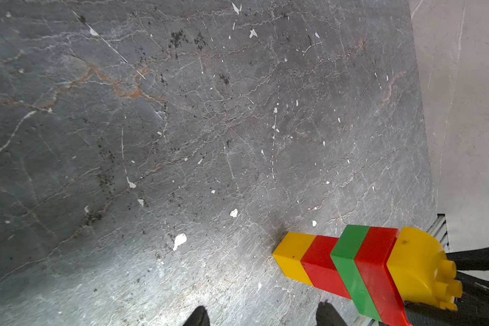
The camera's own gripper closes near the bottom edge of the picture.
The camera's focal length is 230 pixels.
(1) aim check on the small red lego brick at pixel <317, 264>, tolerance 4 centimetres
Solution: No.
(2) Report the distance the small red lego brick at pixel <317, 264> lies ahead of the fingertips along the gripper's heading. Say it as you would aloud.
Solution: Eight centimetres.
